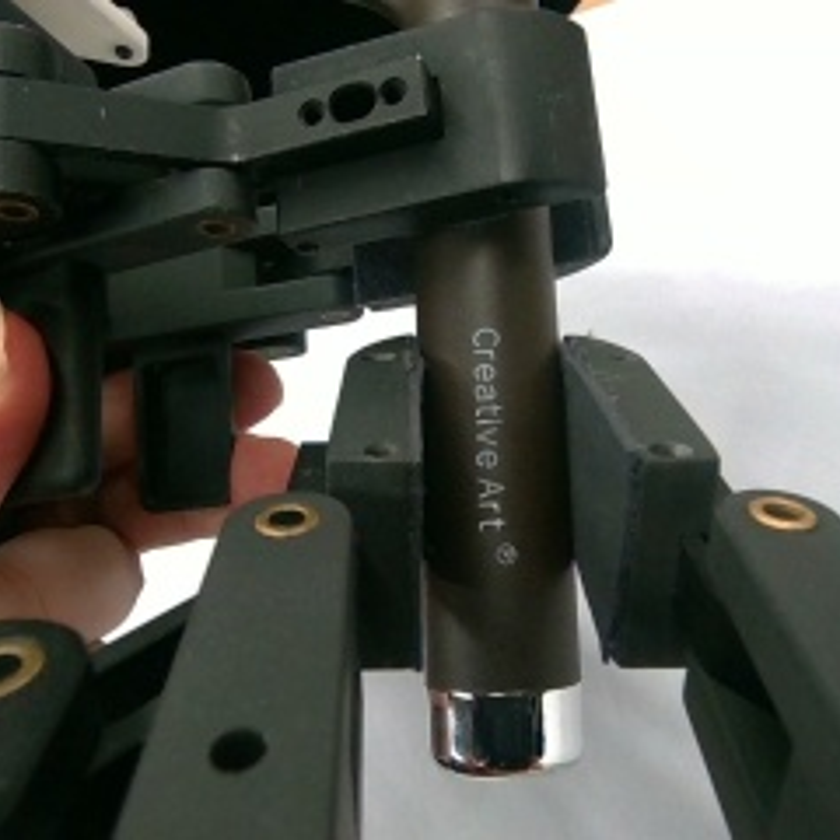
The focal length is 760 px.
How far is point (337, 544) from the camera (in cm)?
7.0
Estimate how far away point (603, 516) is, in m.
0.084
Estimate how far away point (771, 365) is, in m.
0.196
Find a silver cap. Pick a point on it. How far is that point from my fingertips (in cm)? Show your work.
Where the fingertips would meet: pixel (496, 463), depth ≈ 11.2 cm
Silver cap: pixel (505, 733), depth ≈ 8.5 cm
Ahead = object depth - fingertip depth = 8.5 - 11.2 = -2.7 cm
Right of the fingertips ≈ -0.1 cm
Down from the fingertips ≈ 2.9 cm
Straight-line distance = √(ahead² + right² + down²) = √((-2.7)² + (-0.1)² + 2.9²) = 4.0 cm
